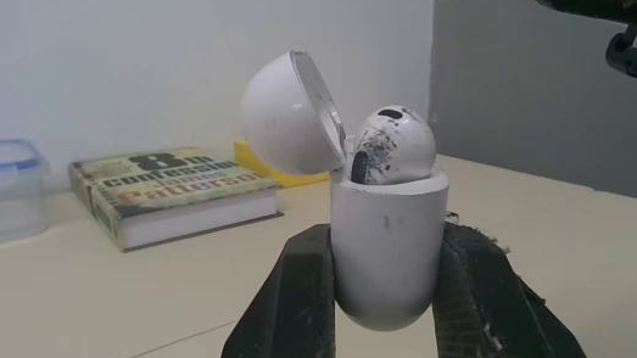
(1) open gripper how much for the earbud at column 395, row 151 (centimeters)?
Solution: 1.3 centimetres
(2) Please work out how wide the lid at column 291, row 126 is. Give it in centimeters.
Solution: 1.5 centimetres
